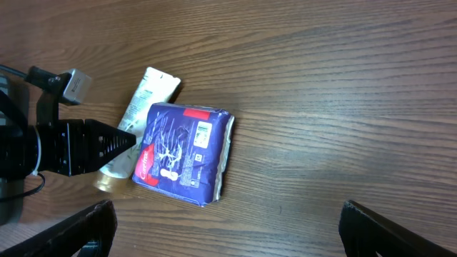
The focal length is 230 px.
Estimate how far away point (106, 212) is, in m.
0.088
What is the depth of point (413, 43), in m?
0.275
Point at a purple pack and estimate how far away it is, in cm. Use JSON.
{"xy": [180, 168], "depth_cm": 30.5}
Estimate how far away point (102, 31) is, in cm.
47.6
